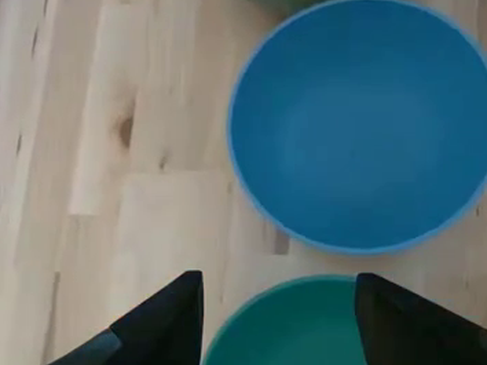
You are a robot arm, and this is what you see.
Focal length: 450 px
Query: Does the extended centerline of the gripper come within 2 inches of the bowl at (366, 116)?
(a) Yes
(b) No
Result: (b) No
Query: How far is the bowl at (366, 116) in front of your fingers, counting only the gripper's forward direction?
(a) 4.5 inches
(b) 8.5 inches
(c) 16.0 inches
Result: (b) 8.5 inches
